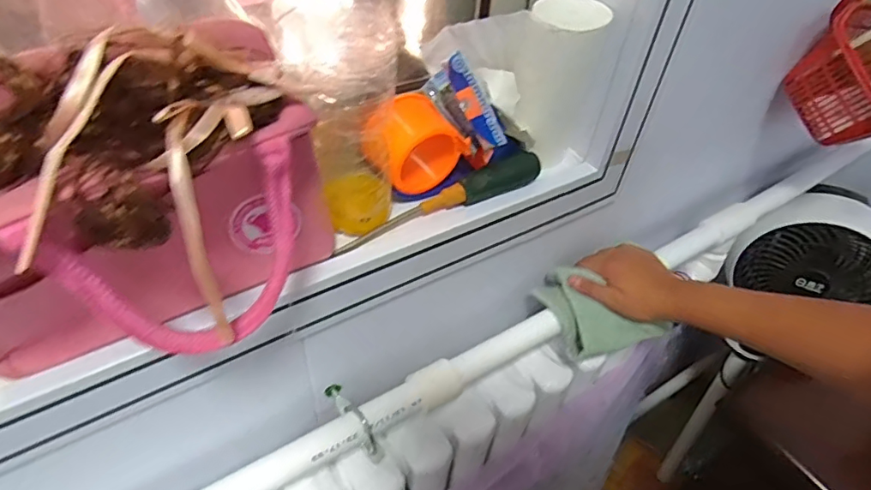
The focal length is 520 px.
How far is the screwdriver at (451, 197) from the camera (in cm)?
47.9
